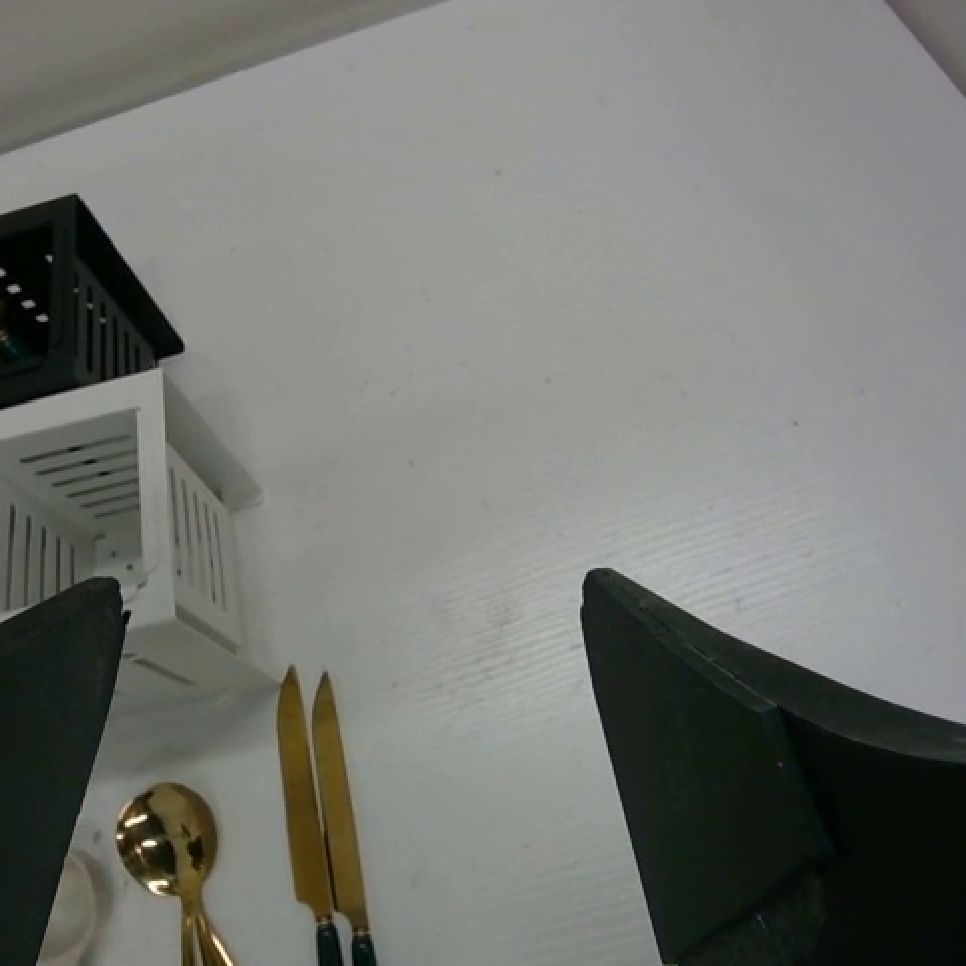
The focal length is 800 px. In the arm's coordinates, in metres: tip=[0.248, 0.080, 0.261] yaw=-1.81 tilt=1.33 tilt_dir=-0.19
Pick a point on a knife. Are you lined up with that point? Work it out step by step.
Knife: pixel (308, 864)
Where the gripper would land if lowered vertically: (475, 759)
Offset right in the picture ≈ -0.077 m
Offset up in the picture ≈ -0.042 m
Picture right, in the arm's axes = (cos(yaw), sin(yaw)) = (cos(-1.81), sin(-1.81)) = (-0.237, -0.972)
Picture up, in the arm's axes = (-sin(yaw), cos(yaw)) = (0.972, -0.237)
Move = offset right × picture right + offset up × picture up = -0.077 × (-0.237, -0.972) + (-0.042) × (0.972, -0.237) = (-0.023, 0.085) m
New position = tip + move = (0.248, 0.080) + (-0.023, 0.085) = (0.225, 0.165) m
Distance to move = √((-0.023)² + 0.085²) = 0.088 m
Lined up (within 0.02 m)? 0.088 ≥ 0.02, so no
